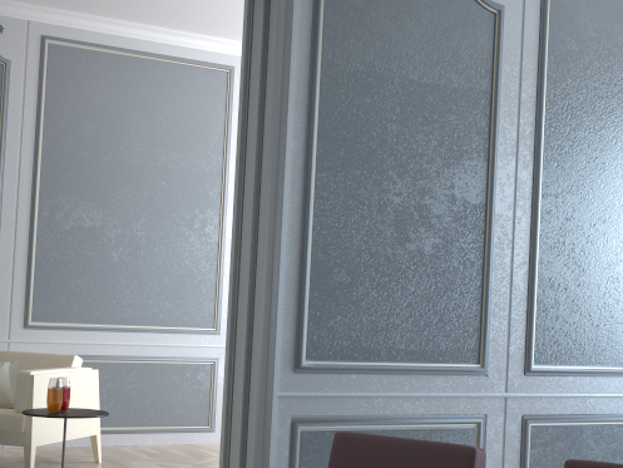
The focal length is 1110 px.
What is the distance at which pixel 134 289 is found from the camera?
24.3 ft

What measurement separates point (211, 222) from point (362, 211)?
12.2 ft

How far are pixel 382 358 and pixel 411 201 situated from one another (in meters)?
0.59

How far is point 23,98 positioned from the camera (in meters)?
7.16

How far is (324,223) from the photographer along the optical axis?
13.0ft

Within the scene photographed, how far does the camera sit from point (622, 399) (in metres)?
4.54

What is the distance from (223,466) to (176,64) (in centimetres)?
412

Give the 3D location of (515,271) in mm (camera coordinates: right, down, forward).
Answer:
(803, 148, 4321)

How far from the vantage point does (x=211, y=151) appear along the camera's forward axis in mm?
7680

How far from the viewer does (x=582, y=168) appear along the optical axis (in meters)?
4.48

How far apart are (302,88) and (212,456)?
366cm

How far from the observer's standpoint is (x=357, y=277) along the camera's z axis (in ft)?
13.2

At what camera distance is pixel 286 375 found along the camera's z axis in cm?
387

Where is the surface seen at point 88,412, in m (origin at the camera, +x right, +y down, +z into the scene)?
(-1.11, 0.90, 5.68)

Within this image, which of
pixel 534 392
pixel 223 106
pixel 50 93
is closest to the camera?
pixel 534 392

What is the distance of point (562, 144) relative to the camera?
4.44 metres

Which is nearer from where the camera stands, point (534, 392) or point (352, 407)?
point (352, 407)

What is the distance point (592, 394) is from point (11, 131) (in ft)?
13.8

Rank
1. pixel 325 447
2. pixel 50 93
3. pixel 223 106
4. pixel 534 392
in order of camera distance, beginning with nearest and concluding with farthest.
pixel 325 447 → pixel 534 392 → pixel 50 93 → pixel 223 106

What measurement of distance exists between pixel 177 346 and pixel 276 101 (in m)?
3.90

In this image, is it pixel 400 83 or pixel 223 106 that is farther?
pixel 223 106

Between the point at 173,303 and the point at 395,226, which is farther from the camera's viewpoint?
the point at 173,303

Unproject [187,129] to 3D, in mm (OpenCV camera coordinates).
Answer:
(-826, -697, 7612)
